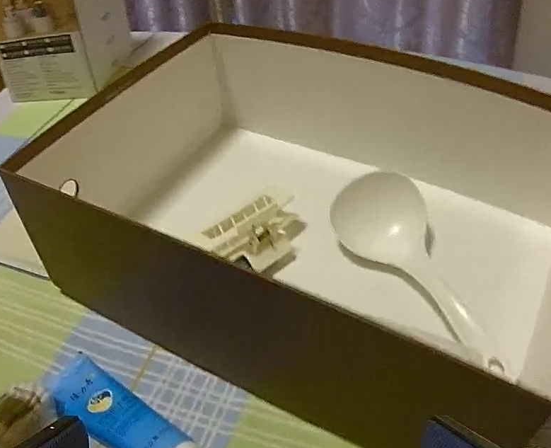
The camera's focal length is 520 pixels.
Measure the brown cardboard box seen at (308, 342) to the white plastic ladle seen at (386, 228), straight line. About 17.2 cm.
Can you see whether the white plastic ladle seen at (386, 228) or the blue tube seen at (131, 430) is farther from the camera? The white plastic ladle.
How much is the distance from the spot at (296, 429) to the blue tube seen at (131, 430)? About 9.6 cm.
